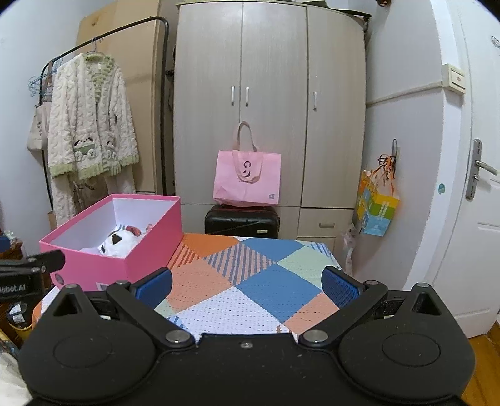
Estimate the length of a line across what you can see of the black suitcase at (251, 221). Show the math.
True span ≈ 35.3 cm
Opposite edges: (204, 218), (279, 223)
Span in the image = √((279 - 204)² + (223 - 218)²) = 75 px
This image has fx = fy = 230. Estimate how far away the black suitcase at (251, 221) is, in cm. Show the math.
Depth = focal length × true span / span in the image = 230 × 35.3 / 75 = 108.3 cm
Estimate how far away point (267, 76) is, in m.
1.023
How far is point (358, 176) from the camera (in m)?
1.216
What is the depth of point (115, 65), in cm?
91.5
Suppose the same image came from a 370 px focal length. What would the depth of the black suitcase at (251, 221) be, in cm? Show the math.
Depth = focal length × true span / span in the image = 370 × 35.3 / 75 = 174.1 cm
